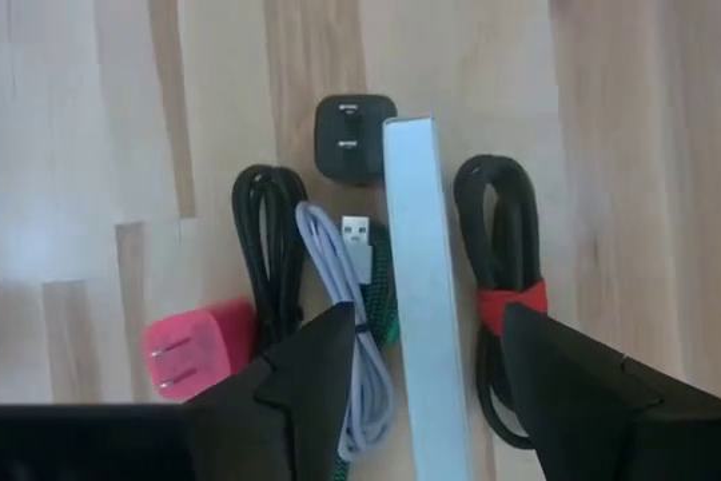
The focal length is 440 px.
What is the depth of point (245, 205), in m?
0.190
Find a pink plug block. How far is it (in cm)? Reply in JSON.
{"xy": [199, 350], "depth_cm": 17.6}
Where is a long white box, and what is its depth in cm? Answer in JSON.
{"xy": [430, 321], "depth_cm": 12.1}
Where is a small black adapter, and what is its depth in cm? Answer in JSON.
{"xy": [355, 136], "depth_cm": 16.8}
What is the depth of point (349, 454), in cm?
17.9
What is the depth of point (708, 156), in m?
0.193
